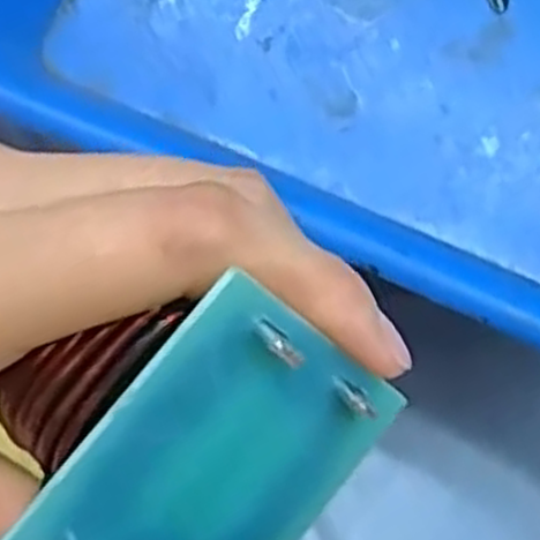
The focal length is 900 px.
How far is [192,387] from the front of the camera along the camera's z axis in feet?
0.412

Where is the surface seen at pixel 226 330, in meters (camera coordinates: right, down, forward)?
(-0.005, 0.008, 0.124)

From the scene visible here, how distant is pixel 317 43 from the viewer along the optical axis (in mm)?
301

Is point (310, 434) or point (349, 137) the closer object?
point (310, 434)

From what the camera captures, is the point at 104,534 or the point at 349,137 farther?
the point at 349,137

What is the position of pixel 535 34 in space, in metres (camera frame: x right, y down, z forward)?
(0.091, -0.081, 0.296)

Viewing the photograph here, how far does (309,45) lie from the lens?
0.301 m

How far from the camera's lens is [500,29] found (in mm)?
296

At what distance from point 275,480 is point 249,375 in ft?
0.068

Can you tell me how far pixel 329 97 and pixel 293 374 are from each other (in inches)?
7.15

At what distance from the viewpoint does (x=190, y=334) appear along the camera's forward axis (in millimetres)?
121

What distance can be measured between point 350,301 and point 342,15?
0.192 m

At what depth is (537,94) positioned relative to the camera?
11.66 inches

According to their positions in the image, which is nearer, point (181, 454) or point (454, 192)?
point (181, 454)

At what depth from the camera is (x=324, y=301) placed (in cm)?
13.0

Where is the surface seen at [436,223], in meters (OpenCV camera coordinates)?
(0.055, -0.015, 0.292)

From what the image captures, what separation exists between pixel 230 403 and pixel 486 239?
180 millimetres

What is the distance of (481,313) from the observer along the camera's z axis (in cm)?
26.3

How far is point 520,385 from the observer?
0.424 metres

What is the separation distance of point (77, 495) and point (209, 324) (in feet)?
0.089
